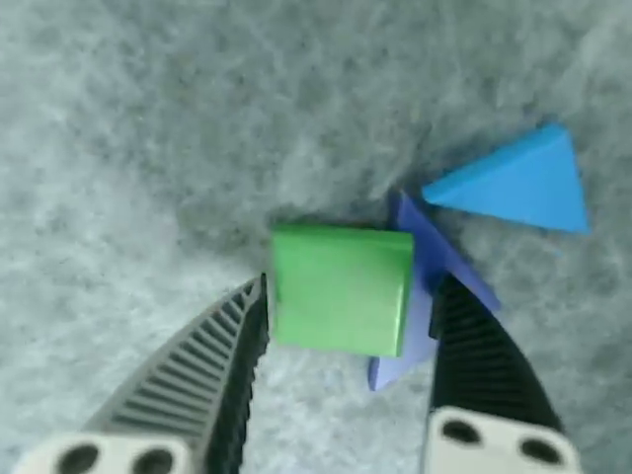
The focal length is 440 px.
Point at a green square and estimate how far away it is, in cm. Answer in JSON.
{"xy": [341, 278], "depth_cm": 11.6}
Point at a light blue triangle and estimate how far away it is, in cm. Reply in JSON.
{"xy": [527, 183], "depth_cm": 10.8}
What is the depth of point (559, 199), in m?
0.111
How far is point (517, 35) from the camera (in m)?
0.097
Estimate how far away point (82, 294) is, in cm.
12.4
